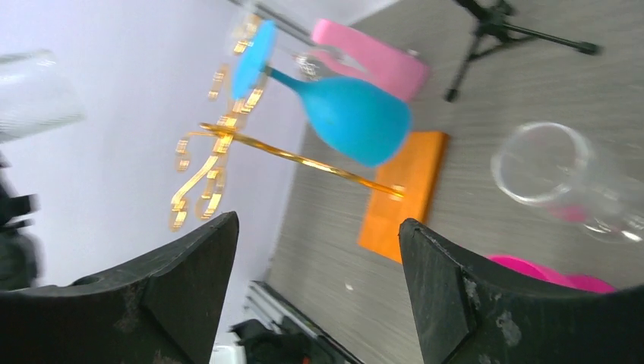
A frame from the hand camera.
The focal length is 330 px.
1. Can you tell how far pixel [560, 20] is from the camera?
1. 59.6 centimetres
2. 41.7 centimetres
2
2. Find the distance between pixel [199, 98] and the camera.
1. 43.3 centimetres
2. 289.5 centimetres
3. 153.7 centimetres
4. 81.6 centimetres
4
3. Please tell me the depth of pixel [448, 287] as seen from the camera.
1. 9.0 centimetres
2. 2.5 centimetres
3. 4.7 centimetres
1
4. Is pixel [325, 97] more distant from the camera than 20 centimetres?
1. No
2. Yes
2
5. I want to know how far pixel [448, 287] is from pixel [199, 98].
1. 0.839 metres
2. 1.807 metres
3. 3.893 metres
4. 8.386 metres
1
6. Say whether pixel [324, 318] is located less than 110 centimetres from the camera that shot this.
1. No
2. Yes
2
